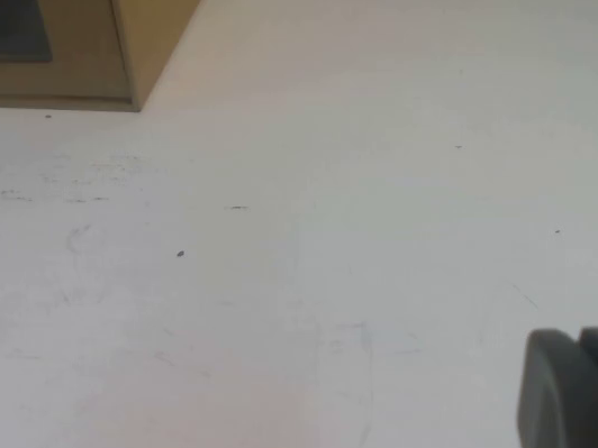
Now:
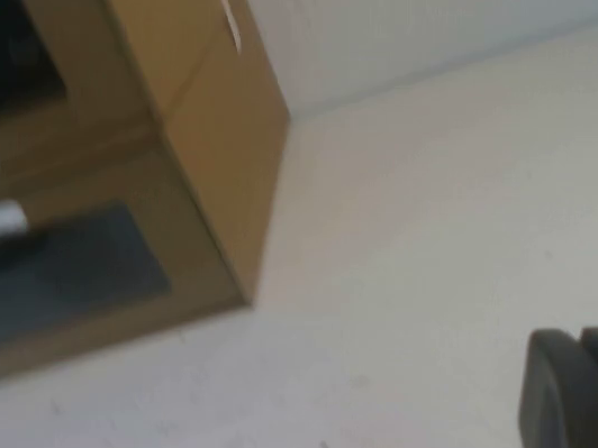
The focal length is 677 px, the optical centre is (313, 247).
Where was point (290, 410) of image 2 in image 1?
[157, 220]
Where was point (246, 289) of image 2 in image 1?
[139, 91]
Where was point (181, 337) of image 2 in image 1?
[50, 119]
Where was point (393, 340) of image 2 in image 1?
[284, 182]
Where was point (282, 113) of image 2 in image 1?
out of view
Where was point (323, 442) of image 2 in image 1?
[184, 259]
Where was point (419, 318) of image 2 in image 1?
[316, 168]
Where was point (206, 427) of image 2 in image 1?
[58, 214]
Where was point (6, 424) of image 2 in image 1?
out of view
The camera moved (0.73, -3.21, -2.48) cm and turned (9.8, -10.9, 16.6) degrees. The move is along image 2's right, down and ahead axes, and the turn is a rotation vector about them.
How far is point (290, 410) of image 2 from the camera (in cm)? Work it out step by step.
Match in image 1: (157, 220)
Lens distortion: small
Without the rotation = (157, 220) rotated by (-9.8, 10.9, -16.6) degrees = (301, 361)
Shift in y = 361 - 410 = -49 px
Pixels from centre = 361 - 247 = 114 px
Depth = (focal length * move down - pixels from centre * move ahead) / shift = (677 * (-3.21) - 114 * (-2.48)) / (-49) = (-2173.17 - (-282.72)) / (-49) = -1890.45 / (-49) = 38.6 cm
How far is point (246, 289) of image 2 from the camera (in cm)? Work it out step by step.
Match in image 1: (139, 91)
Lens distortion: small
Without the rotation = (139, 91) rotated by (-9.8, 10.9, -16.6) degrees = (253, 246)
Shift in y = 246 - 289 = -43 px
Pixels from centre = 246 - 247 = -1 px
Depth = (focal length * move down - pixels from centre * move ahead) / shift = (677 * (-3.21) - (-1) * (-2.48)) / (-43) = (-2173.17 - 2.48) / (-43) = -2175.65 / (-43) = 50.6 cm
